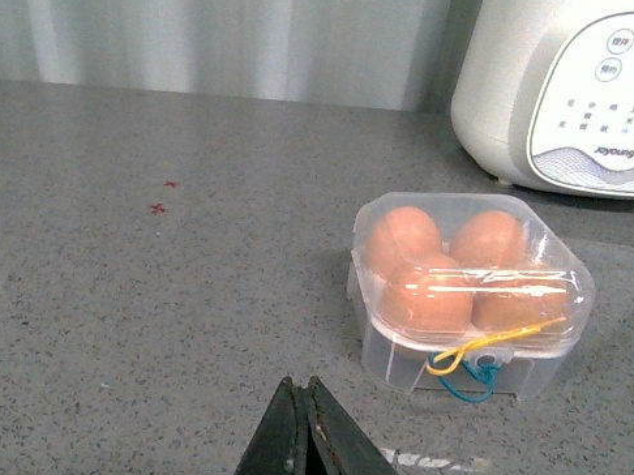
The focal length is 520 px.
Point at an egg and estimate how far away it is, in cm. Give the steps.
Location: (405, 236)
Edges: (367, 254), (434, 223)
Size in pixels = sqrt((434 - 367)^2 + (254 - 223)^2) = 74 px
True size: about 4.0 cm
Distance = focal length * true size / size in pixels = 520 * 4.0 / 74 = 28.1 cm
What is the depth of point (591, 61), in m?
0.379
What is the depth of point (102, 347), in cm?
26.7
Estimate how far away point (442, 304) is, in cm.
22.7
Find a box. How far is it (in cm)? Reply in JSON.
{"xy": [453, 272], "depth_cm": 23.1}
